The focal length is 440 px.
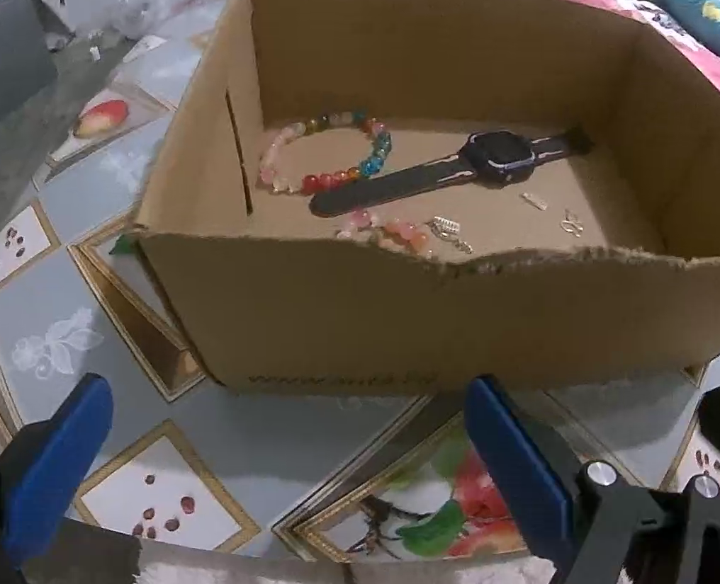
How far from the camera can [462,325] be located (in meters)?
0.129

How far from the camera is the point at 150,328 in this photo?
0.659 feet

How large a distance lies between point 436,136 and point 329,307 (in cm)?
22.8

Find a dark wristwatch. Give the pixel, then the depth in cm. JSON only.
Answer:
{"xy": [453, 171], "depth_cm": 27.8}

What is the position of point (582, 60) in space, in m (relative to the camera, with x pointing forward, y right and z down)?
(0.270, 0.180, -0.169)

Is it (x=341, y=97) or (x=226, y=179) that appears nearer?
(x=226, y=179)

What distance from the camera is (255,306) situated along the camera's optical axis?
119mm

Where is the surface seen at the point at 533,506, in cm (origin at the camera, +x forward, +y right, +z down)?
(7.5, 3.6, 4.2)

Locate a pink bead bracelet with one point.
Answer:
(390, 231)

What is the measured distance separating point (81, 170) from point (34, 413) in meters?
0.183

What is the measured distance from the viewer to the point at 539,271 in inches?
4.11

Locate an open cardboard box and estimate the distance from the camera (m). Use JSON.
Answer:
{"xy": [460, 309], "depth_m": 0.120}

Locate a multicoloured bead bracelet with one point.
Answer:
[326,150]

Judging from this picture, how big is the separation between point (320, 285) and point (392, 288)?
0.018 meters

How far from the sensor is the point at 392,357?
14.8 cm

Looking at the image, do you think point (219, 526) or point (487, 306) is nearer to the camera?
point (487, 306)

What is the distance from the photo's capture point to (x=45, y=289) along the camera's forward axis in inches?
8.08

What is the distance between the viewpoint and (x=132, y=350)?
0.193 meters

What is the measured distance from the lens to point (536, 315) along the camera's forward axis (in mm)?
125

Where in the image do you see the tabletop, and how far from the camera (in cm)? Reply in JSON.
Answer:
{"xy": [170, 486], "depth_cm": 16.2}

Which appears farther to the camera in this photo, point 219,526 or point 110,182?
point 110,182

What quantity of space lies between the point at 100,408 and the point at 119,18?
1.800m
